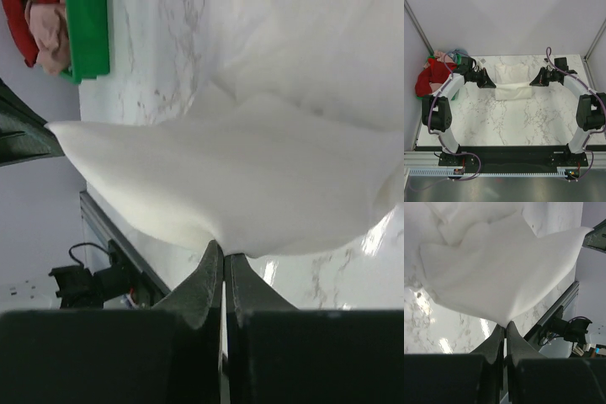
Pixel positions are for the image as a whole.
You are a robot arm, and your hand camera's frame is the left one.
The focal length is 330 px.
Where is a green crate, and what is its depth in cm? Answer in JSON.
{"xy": [86, 38], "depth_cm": 50.0}
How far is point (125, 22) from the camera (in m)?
0.47
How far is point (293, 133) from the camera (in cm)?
25.0
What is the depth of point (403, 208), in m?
0.22
